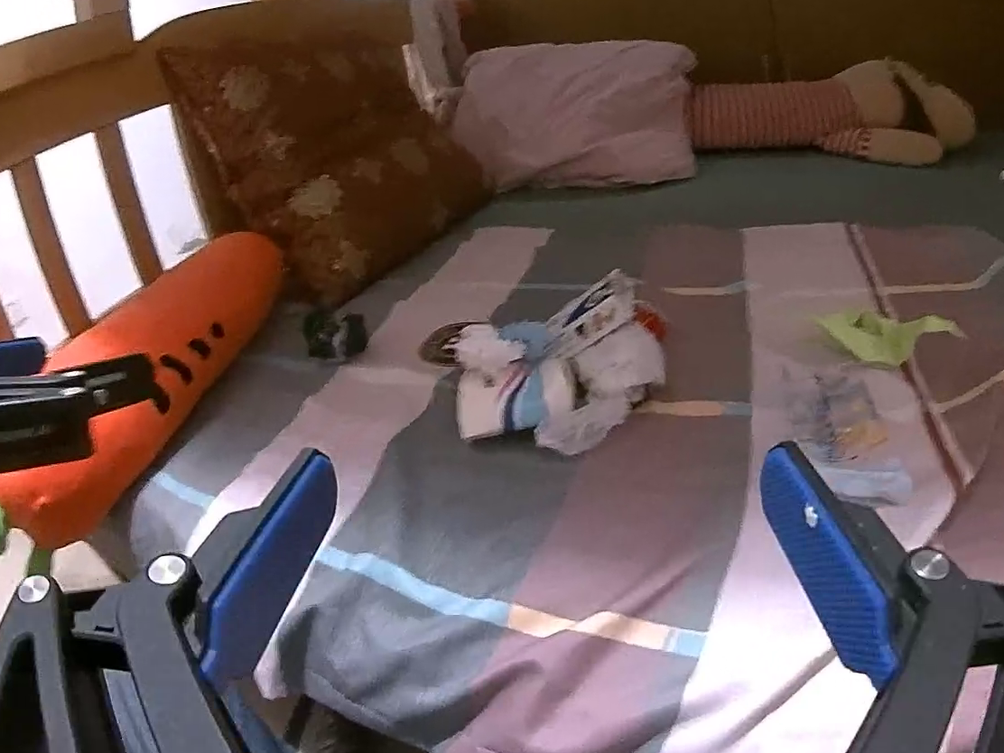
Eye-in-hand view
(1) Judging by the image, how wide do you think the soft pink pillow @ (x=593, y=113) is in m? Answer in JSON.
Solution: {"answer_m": 0.474}
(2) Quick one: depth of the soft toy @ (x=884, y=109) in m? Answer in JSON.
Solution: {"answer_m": 0.986}
